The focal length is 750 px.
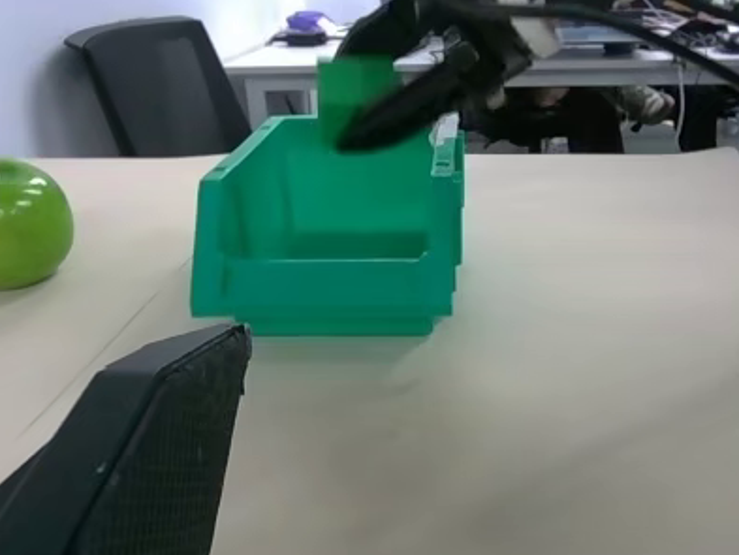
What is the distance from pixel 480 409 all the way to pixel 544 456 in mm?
41

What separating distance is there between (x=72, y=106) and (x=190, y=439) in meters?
1.064

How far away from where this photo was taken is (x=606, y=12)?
0.300m

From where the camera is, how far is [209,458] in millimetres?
86

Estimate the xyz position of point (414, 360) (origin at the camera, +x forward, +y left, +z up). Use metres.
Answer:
(0.350, -0.022, -0.039)

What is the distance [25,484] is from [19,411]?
308mm

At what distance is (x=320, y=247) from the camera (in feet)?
1.571

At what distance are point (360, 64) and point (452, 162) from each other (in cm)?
6.5

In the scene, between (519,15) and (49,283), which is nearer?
(519,15)

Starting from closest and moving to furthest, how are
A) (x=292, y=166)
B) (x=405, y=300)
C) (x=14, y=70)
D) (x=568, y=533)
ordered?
(x=568, y=533), (x=405, y=300), (x=292, y=166), (x=14, y=70)

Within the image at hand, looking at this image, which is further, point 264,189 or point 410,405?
point 264,189

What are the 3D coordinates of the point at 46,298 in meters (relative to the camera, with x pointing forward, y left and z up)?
(0.447, 0.185, -0.012)

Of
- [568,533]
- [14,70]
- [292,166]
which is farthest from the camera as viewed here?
[14,70]

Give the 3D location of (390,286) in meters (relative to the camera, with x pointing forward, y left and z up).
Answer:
(0.350, -0.010, -0.005)

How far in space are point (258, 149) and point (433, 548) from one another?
0.875 feet

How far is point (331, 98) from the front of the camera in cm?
34.8

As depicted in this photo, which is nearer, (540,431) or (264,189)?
(540,431)

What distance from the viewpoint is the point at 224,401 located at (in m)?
0.092

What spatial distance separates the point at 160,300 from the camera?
1.426 ft

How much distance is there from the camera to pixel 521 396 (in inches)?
12.48

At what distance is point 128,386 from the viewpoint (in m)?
0.076

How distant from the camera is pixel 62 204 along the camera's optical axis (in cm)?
48.6

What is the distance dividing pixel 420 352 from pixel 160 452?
0.947 ft
